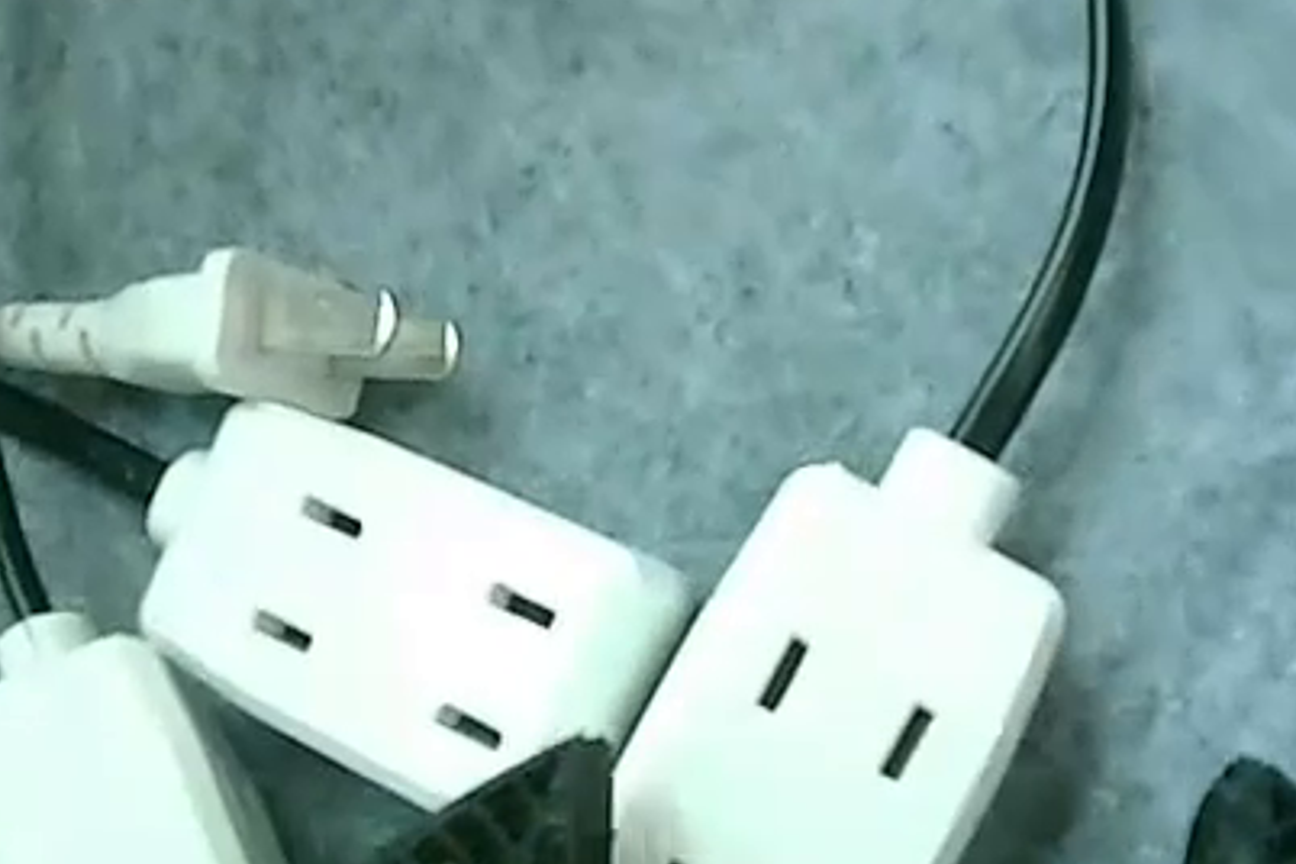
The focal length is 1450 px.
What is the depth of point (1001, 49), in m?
0.177
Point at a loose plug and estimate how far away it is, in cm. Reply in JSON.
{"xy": [256, 327], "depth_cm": 16.2}
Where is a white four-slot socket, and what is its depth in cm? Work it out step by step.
Location: (839, 749)
Edges: (676, 658), (979, 822)
Size in the image = √((979 - 676)² + (822 - 658)²) = 345 px
Real size ≈ 3.4 cm
Distance from the camera = focal length × real size / size in the image = 1450 × 3.4 / 345 = 14.3 cm
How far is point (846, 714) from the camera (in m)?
0.143
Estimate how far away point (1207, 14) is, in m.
0.174
